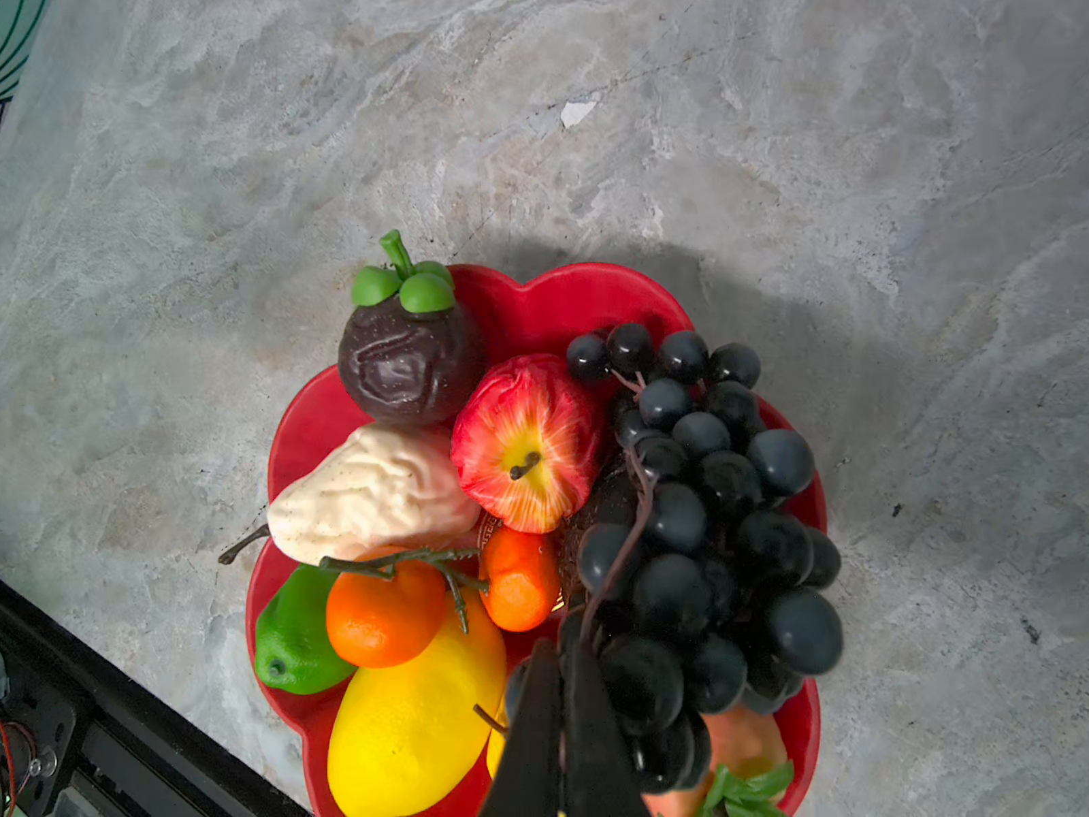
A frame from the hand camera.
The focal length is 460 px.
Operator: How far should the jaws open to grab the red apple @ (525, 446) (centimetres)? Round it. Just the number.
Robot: 6
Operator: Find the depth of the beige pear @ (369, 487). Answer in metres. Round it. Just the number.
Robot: 0.19
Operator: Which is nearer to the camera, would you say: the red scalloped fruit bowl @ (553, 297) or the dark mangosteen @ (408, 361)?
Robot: dark mangosteen
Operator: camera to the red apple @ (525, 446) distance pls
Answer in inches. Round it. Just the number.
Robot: 7
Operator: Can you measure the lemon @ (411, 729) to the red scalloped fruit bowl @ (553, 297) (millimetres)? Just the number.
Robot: 174
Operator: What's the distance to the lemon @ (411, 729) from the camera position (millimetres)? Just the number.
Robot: 177
